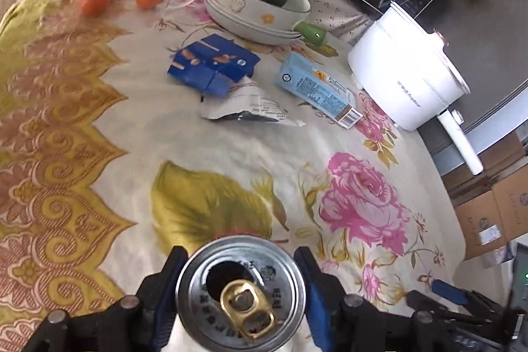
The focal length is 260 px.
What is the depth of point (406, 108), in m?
0.37
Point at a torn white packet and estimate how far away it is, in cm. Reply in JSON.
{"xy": [247, 107], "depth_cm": 24.3}
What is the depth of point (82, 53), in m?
0.21
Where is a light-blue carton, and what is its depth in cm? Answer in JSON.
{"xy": [317, 90], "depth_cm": 28.7}
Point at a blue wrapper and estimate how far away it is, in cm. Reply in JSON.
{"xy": [214, 63], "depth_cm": 23.4}
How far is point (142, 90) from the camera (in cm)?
22.0
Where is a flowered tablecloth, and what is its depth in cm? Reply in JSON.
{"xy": [86, 161], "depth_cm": 17.2}
